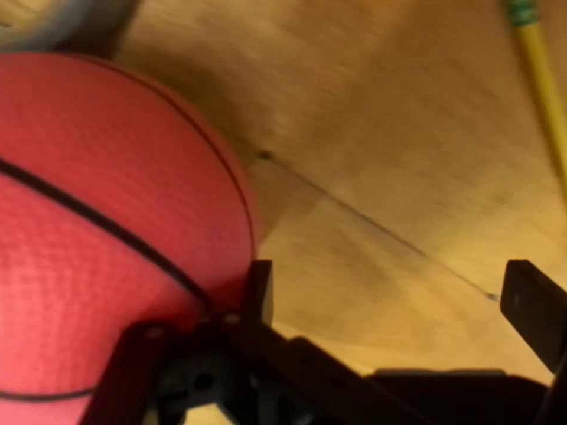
Out of point column 222, row 395 and the pencil at column 560, row 148, which is closer in?
=> The nearer one is point column 222, row 395.
Estimate depth: point column 374, row 160. Round it.
=> Maybe 0.20 metres.
Judging by depth only, is point column 342, row 321 nearer to the viewer than point column 230, row 33? Write 1 for yes and 0 for no.
=> 0
How much distance separates the camera from point column 463, row 349? Round it.
=> Roughly 0.25 metres.
I need to know: is point column 464, row 283 over 0.09 metres from the camera? Write 1 for yes and 0 for no.
=> 1
From the camera, how far is point column 451, row 327? Round it.
=> Around 0.24 metres.
Measure the straight-line distance from point column 222, row 395 to the pencil at column 560, row 148. Round it.
=> Looks like 0.18 metres.
Please compute the straight-line distance between point column 342, row 321 and point column 374, row 160. Round it.
=> Roughly 0.09 metres.
